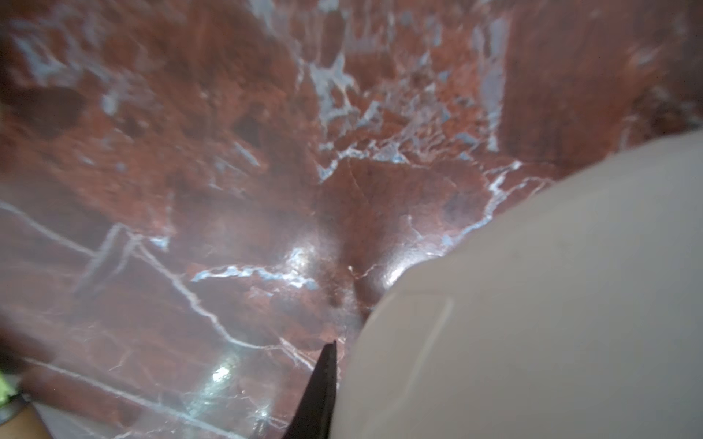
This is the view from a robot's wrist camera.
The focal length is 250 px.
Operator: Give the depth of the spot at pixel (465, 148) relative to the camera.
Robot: 0.075 metres
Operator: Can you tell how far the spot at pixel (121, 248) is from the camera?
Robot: 0.105 metres
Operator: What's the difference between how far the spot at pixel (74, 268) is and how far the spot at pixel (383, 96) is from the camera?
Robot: 0.041 metres
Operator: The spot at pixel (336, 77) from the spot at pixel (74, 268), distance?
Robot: 0.142 metres
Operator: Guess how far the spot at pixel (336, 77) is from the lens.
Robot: 0.070 metres
